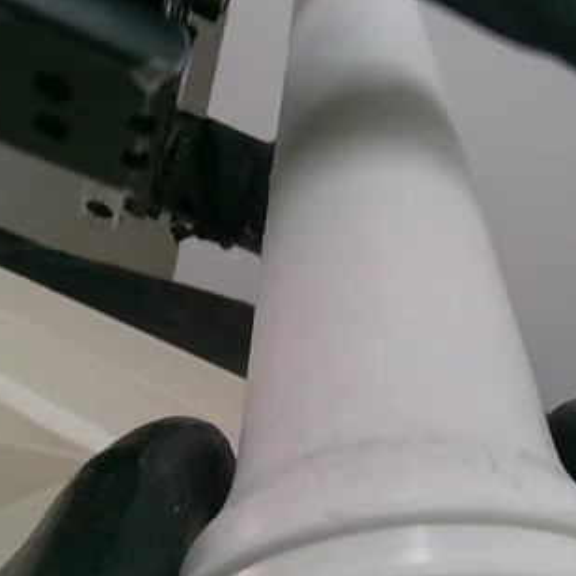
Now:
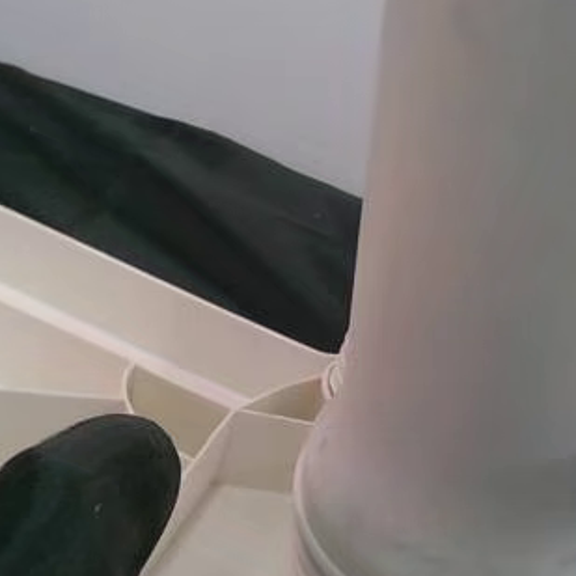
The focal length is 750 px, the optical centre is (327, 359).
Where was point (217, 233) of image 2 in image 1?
hidden
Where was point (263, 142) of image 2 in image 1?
hidden
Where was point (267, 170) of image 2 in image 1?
hidden
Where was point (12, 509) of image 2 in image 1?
on the gripper
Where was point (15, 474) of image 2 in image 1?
on the gripper
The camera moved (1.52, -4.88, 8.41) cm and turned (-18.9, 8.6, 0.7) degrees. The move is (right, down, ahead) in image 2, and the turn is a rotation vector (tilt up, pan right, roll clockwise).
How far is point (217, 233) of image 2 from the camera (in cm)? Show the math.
Same point in image 1: hidden, so can't triangulate
Estimated depth ~ 42.1 cm
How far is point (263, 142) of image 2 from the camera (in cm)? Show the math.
Same point in image 1: hidden, so can't triangulate
Estimated depth ~ 49.3 cm
